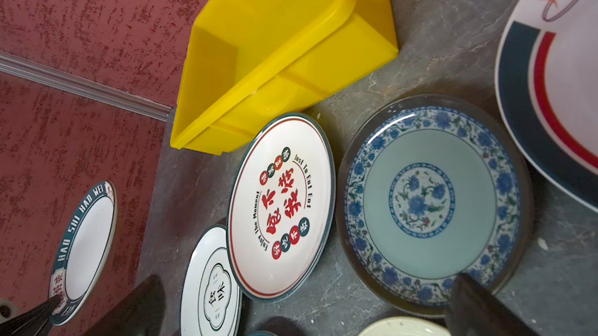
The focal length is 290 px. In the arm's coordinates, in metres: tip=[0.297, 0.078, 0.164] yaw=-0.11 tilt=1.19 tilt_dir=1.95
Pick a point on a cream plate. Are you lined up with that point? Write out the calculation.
Cream plate: pixel (283, 189)
Where the gripper would land if it went straight down: (482, 292)
Error right in the picture ≈ -0.197 m
Error up in the picture ≈ 0.106 m
Picture right, in the arm's axes = (cos(yaw), sin(yaw)) = (cos(-0.11), sin(-0.11)) = (0.994, -0.110)
Picture up, in the arm's axes = (-sin(yaw), cos(yaw)) = (0.110, 0.994)
Move = error right · picture right + error up · picture up = -0.197 · (0.994, -0.110) + 0.106 · (0.110, 0.994) = (-0.184, 0.127) m
Goal = tip + move = (0.297, 0.078) + (-0.184, 0.127) = (0.113, 0.205) m
Length of the move = √((-0.184)² + 0.127²) = 0.224 m
Lined up (within 0.02 m)? 0.224 ≥ 0.02, so no
